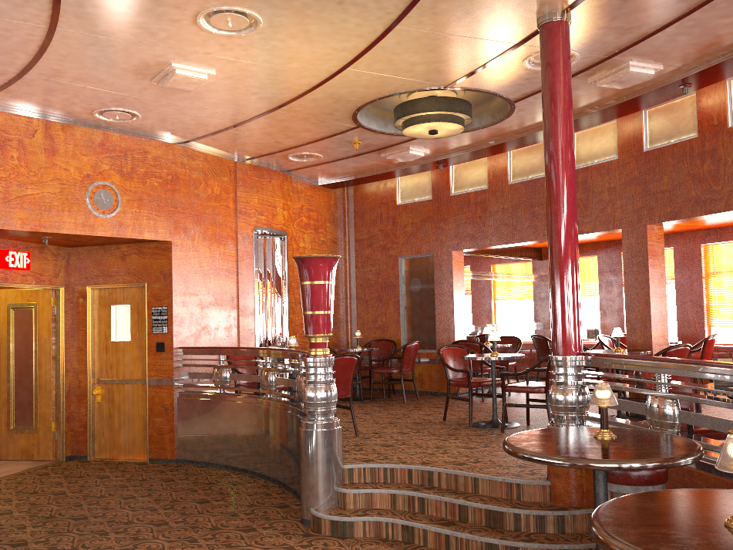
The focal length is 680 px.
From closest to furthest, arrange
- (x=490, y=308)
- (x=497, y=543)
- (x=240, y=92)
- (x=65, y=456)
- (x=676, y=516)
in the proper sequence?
(x=676, y=516)
(x=497, y=543)
(x=240, y=92)
(x=65, y=456)
(x=490, y=308)

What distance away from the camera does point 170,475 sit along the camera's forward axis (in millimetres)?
6876

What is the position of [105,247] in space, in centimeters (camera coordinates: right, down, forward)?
(-301, -32, 784)

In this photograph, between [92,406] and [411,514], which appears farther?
[92,406]

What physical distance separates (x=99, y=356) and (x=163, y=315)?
102 cm

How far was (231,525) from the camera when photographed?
513cm

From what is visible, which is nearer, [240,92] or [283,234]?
[240,92]

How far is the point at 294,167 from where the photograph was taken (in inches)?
365

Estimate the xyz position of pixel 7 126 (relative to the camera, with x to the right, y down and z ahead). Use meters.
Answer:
(-3.37, -1.40, 6.41)

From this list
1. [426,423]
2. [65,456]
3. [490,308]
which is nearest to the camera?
[426,423]

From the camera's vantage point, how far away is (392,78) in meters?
5.95

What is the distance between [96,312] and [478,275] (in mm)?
5428

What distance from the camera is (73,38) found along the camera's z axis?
4.93 meters

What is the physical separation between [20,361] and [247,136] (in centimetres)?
371

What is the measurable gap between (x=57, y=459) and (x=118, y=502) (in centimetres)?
230

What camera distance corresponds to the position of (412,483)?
17.0 feet

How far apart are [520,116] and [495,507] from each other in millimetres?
4267

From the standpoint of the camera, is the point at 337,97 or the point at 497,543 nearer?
the point at 497,543

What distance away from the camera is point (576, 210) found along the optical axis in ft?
15.4

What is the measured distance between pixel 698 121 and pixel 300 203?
527 centimetres

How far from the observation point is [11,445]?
7857 mm

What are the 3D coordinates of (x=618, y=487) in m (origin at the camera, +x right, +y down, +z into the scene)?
(1.28, 1.08, 3.47)

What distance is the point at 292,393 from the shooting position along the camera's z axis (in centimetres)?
639
